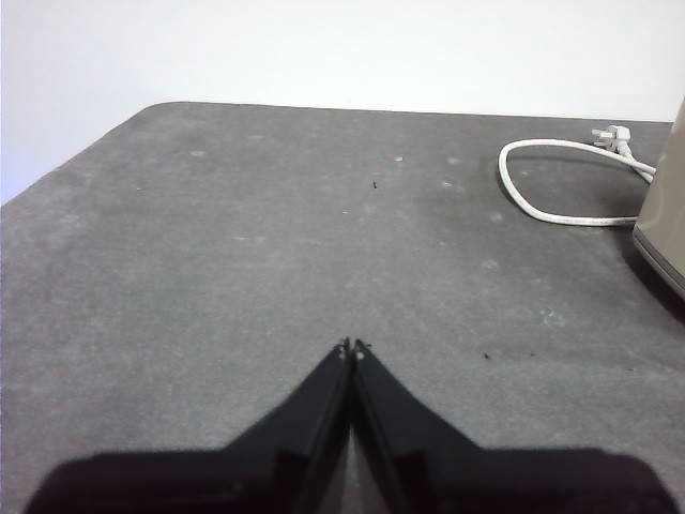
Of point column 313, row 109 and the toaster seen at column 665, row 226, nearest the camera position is the toaster seen at column 665, row 226.
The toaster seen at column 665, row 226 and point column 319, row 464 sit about 36.1 centimetres from each other.
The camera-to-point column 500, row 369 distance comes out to 29.8 centimetres.
